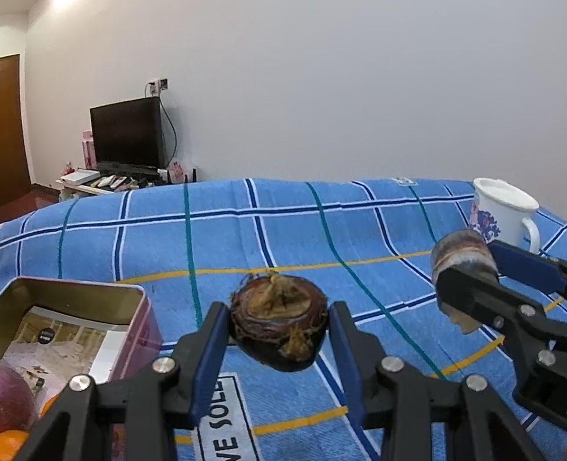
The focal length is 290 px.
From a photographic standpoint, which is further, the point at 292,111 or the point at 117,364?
the point at 292,111

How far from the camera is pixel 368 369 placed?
7.6 cm

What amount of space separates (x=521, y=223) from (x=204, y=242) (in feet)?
1.21

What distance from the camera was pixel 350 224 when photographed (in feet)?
1.12

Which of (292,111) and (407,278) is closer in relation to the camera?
(407,278)

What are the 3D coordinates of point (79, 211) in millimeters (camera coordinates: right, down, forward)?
(-248, -25, 290)

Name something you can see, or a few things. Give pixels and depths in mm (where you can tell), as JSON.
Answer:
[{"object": "dark brown water chestnut", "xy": [277, 320]}, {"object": "open metal tin", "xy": [63, 291], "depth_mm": 188}]

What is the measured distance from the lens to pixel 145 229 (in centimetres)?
29.0

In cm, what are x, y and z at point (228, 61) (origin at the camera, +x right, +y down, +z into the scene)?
(-28.1, -87.3, 130.2)

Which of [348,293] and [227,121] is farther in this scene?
[227,121]

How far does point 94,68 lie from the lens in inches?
66.38

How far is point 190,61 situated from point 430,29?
1.24m

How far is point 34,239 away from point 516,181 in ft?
4.99

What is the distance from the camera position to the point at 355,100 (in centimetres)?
115.6

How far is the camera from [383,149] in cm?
118.9

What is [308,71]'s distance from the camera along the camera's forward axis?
1.18 meters

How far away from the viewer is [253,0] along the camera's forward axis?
1.11m

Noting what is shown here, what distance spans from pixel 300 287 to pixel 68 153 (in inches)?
122.24
